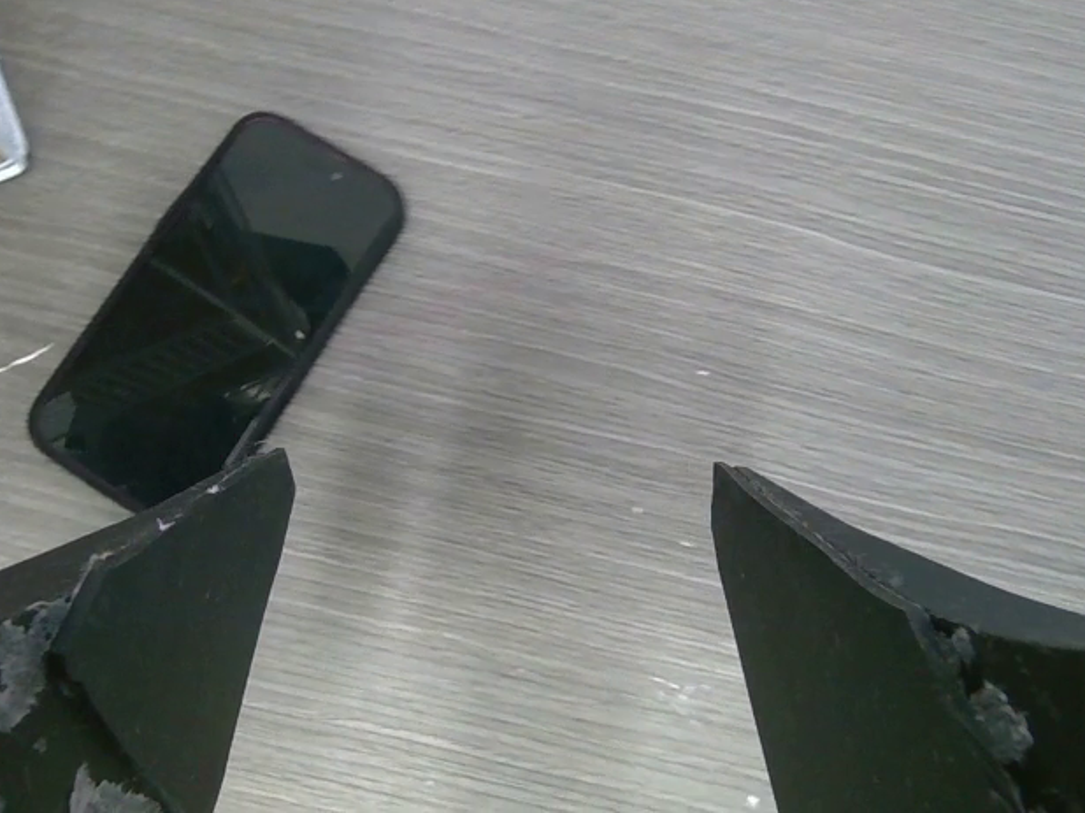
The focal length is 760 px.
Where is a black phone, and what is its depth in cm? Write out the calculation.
Pixel: (174, 383)
Endpoints: (101, 489), (338, 149)
Span in pixels = √((338 - 101)² + (489 - 149)²) = 414 px
Real span ≈ 15.1 cm
Depth = focal length · real span / span in pixels = 760 · 15.1 / 414 = 27.7 cm
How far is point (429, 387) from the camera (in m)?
0.286
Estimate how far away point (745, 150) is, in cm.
30.6
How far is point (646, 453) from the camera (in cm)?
28.5
